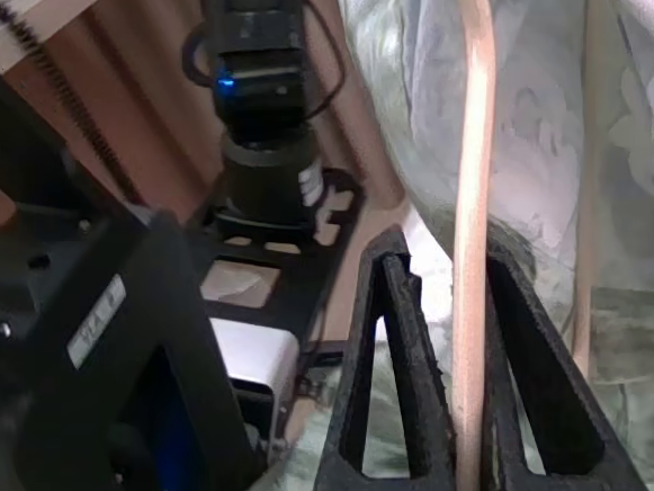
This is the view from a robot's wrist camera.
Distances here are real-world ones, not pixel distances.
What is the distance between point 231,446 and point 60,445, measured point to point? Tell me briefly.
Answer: Approximately 18.2 cm.
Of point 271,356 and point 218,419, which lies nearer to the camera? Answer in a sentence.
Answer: Point 218,419 is closer to the camera.
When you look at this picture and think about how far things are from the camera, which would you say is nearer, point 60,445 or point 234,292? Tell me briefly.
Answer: Going with point 60,445.
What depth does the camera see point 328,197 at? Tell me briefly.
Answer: 69.0 cm or so.
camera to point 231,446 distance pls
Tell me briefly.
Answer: 44.2 cm, roughly.
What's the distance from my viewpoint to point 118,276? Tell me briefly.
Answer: Maybe 29.7 cm.
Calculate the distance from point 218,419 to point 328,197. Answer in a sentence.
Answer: It comes to 31.6 cm.
